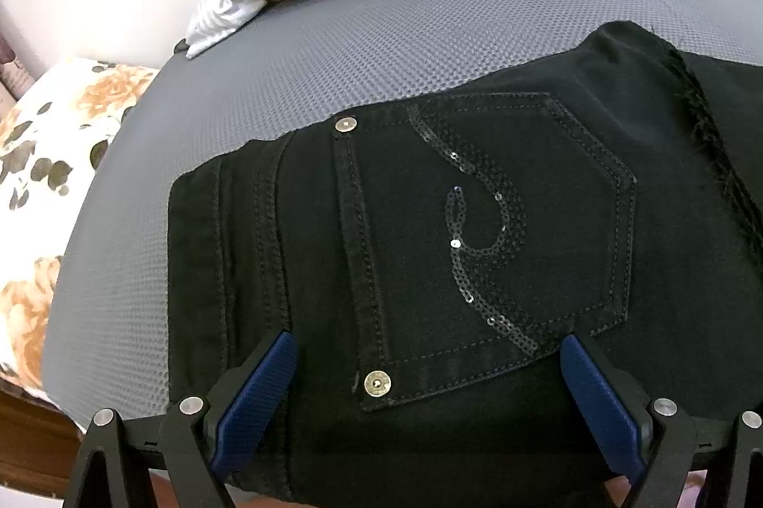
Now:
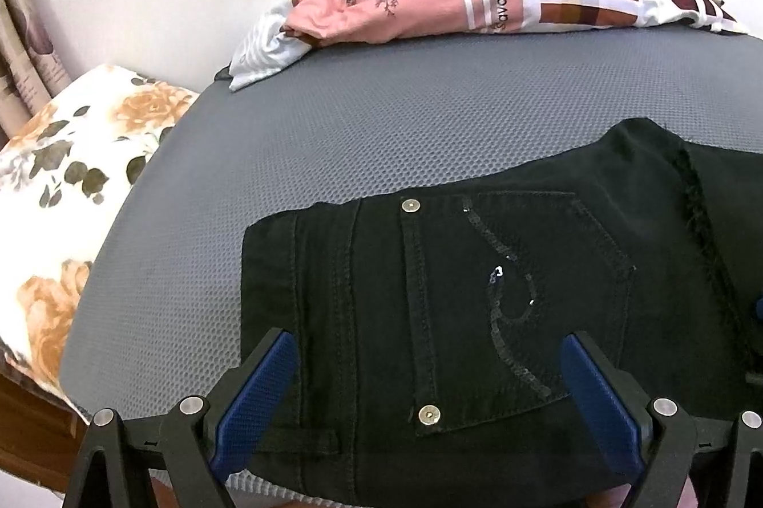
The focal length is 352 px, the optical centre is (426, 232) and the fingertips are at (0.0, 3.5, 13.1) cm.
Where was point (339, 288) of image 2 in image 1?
[263, 229]
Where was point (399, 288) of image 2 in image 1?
[332, 221]
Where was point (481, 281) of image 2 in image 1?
[436, 204]
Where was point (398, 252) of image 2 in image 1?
[330, 177]
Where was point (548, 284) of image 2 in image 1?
[525, 203]
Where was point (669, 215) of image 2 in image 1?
[669, 121]
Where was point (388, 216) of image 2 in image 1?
[320, 140]
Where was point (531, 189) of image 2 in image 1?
[493, 90]
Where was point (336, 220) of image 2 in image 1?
[262, 153]
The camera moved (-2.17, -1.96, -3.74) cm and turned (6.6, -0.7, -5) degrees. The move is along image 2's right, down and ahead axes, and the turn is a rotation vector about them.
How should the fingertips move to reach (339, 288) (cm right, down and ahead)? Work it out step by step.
Same point in image 1: (263, 229)
Lens distortion: too large to triangulate
Depth by eye ≈ 17.4 cm
Right of the camera ≈ -4.5 cm
Down from the camera ≈ 2.9 cm
Offset = (right, down, depth) - fingertips = (-4.5, 2.9, 17.4) - (0.0, 3.5, 13.1) = (-4.5, -0.6, 4.3) cm
Would the fingertips close on that exact spot? no
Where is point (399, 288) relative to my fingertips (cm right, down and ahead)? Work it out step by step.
Same point in image 1: (332, 221)
Lens distortion: small
With the camera's turn undone = (332, 221) rotated by (-6.6, 0.7, 5) degrees = (336, 254)
Disparity in x = 336 - 399 = -63 px
Pixels from centre = 336 - 426 = -90 px
Depth = (focal length * move right - pixels from centre * move ahead) / disparity = (352 * (-2.17) - (-90) * (-3.74)) / (-63) = (-763.84 - 336.6) / (-63) = -1100.44 / (-63) = 17.5 cm
Right of the camera = (x - centre x) * depth / focal length = (399 - 426) * 17.5 / 352 = -1.3 cm
Down from the camera = (y - centre y) * depth / focal length = (288 - 232) * 17.5 / 352 = 2.8 cm
Offset = (right, down, depth) - fingertips = (-1.3, 2.8, 17.5) - (0.0, 3.5, 13.1) = (-1.3, -0.7, 4.4) cm
Would the fingertips close on that exact spot? no
